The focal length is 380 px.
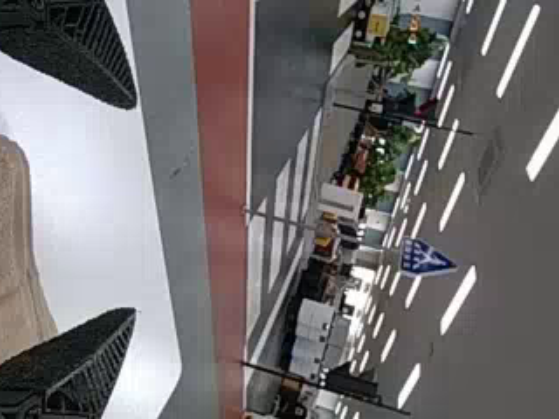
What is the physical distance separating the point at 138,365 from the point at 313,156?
6.285 m

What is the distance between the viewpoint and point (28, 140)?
35.5 cm

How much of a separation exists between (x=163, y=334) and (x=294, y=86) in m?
4.251

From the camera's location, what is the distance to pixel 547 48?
4.317 metres

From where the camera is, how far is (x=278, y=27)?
11.752 ft

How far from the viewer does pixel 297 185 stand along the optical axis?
20.351 feet

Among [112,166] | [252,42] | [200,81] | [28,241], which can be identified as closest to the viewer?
[28,241]

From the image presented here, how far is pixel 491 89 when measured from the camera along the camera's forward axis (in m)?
6.336

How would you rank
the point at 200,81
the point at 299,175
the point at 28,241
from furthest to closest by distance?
1. the point at 299,175
2. the point at 200,81
3. the point at 28,241

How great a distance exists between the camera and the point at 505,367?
355.7 centimetres

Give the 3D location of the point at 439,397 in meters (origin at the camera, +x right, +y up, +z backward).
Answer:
(2.217, -2.606, -5.165)

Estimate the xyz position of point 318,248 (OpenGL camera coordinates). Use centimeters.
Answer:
(99.4, -98.9, -953.5)

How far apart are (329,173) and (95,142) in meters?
9.183

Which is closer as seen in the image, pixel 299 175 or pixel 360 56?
pixel 299 175

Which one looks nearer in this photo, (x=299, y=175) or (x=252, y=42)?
(x=252, y=42)

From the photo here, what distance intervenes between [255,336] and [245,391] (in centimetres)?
111.4

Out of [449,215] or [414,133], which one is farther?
[414,133]

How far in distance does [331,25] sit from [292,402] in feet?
30.523

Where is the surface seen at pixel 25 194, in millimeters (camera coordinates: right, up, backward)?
(-242, 14, -363)

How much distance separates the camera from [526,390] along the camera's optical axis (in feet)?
10.254

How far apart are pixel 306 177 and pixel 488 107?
330.9 cm

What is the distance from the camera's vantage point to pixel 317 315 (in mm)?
8749

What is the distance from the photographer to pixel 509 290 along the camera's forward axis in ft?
12.625
